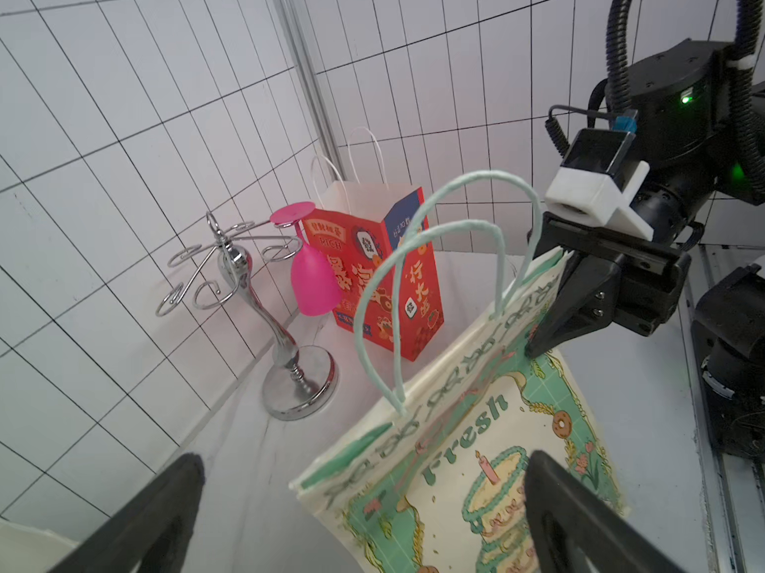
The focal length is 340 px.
Is the bag at (414, 489) on the left or right of the gripper as seen in the photo? -> Right.
Give the along-axis distance from the fingertip plane to the bag at (414, 489). -> Around 0.074 metres.
From the hand camera, give the bag at (414, 489)'s vertical offset from the gripper centerline. -> Down by 0.127 metres.
